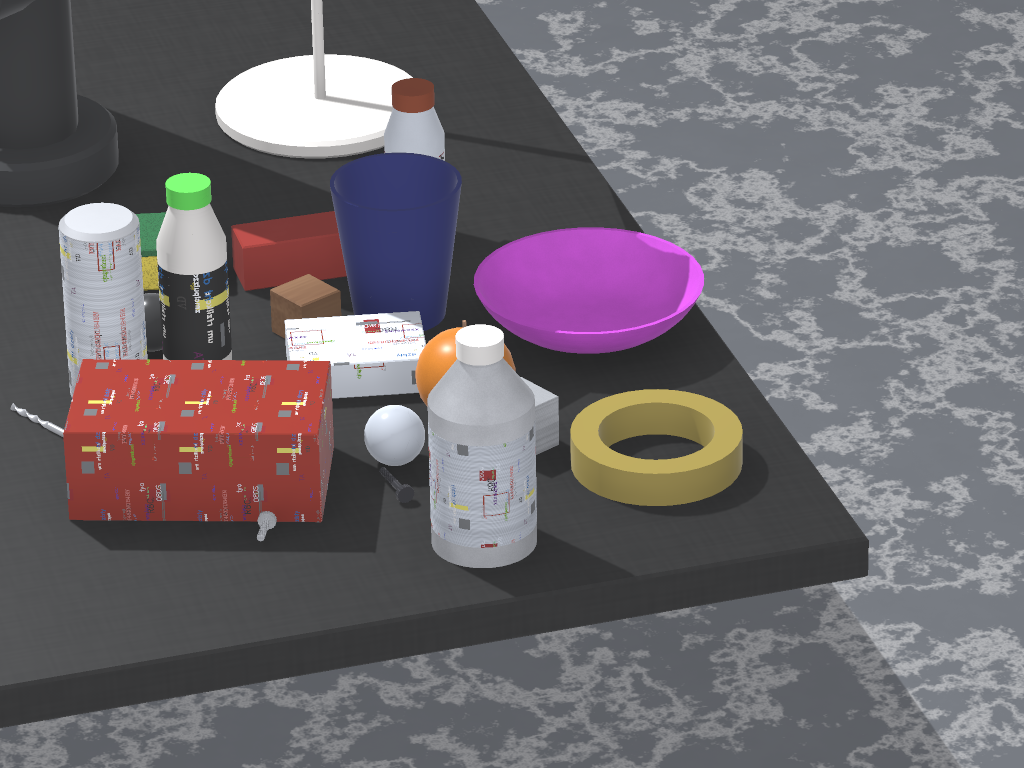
Q1. what depth is the spot at pixel (86, 477) at
A: 3.06 m
B: 5.94 m
A1. A

Q2. Please give distance of the spot at pixel (427, 285) from the spot at pixel (110, 336).
A: 0.14 m
B: 0.24 m
C: 0.40 m
D: 0.67 m
A2. B

Q3. Tell me how far into the scene the ball at (394, 435) sits, measured from the camera.
A: 3.11 m
B: 1.75 m
A3. A

Q4. Based on this photo, what's the distance between the spot at pixel (86, 477) and the ball at (394, 435)?
A: 0.11 m
B: 0.06 m
C: 0.20 m
A4. C

Q5. Along the viewing direction, how far away is the spot at pixel (707, 93)?
A: 2.84 m
B: 5.22 m
C: 9.62 m
A5. B

Q6. Can you tell how far the spot at pixel (427, 285) is from the camera?
A: 1.98 m
B: 3.28 m
C: 0.72 m
D: 1.20 m
A6. B

Q7. Along the camera's optical axis, how much farther is the spot at pixel (400, 727) than the spot at pixel (118, 224)?
A: 0.97 m
B: 0.68 m
A7. A

